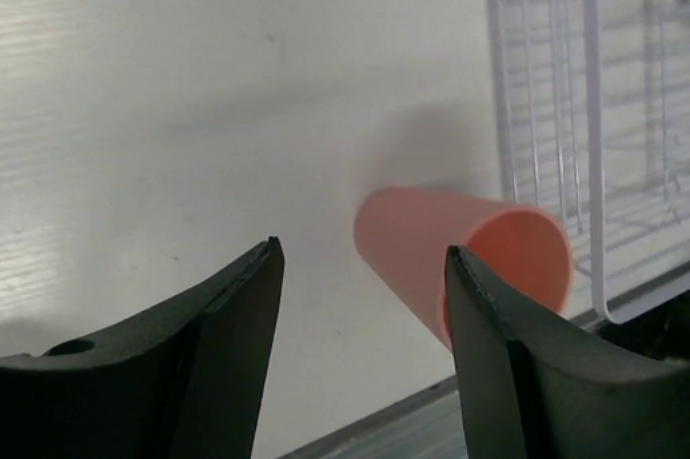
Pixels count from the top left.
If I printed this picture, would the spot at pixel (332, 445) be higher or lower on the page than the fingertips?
lower
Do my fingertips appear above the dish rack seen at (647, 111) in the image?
no
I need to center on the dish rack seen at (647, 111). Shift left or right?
right
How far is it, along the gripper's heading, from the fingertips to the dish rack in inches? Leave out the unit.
11.2
